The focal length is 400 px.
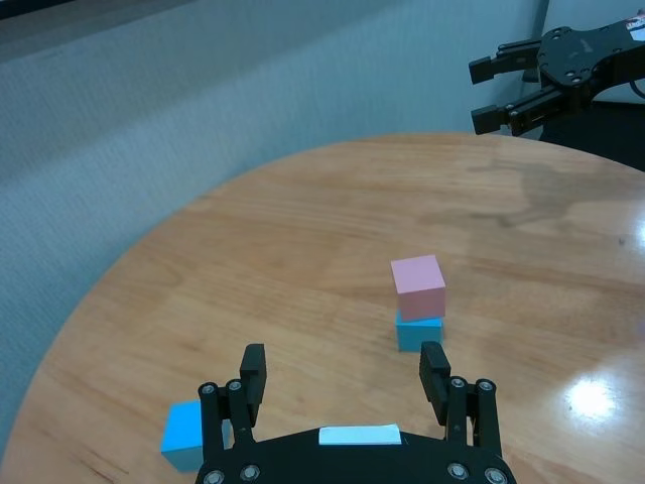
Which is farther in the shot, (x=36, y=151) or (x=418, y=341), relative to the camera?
(x=36, y=151)

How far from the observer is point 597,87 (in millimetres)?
274

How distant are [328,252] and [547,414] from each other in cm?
22.0

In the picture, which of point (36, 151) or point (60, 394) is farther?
point (36, 151)

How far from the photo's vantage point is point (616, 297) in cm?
28.1

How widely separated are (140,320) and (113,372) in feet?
0.18

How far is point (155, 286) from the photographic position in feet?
1.31

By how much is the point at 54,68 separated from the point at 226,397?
38.5 cm

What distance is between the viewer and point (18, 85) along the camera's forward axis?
35.5 centimetres

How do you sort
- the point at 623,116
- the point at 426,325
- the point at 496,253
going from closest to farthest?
1. the point at 426,325
2. the point at 496,253
3. the point at 623,116

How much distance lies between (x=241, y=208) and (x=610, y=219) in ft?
1.24

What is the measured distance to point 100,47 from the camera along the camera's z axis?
1.286 ft

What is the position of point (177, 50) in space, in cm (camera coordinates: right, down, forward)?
(-16.0, -22.3, 44.8)

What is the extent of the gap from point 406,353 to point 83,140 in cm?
38.0

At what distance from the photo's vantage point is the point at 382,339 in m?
0.29

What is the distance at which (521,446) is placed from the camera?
0.725ft

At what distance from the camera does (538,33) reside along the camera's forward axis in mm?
1208

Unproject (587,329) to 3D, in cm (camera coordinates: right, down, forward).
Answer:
(18.3, 5.7, 26.7)

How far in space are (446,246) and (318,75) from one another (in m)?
0.39

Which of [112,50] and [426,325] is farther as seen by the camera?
[112,50]

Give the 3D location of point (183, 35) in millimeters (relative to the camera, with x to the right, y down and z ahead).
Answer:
(-153, -240, 447)

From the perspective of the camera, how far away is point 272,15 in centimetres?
52.1

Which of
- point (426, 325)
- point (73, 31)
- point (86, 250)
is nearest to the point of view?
point (426, 325)
